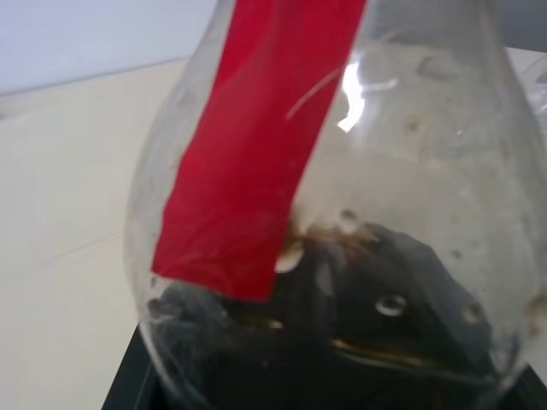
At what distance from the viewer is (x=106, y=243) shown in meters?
0.202

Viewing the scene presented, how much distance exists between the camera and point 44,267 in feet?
0.630

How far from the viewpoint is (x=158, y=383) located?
64 mm

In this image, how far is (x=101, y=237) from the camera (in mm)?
206

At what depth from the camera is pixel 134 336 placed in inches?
2.62
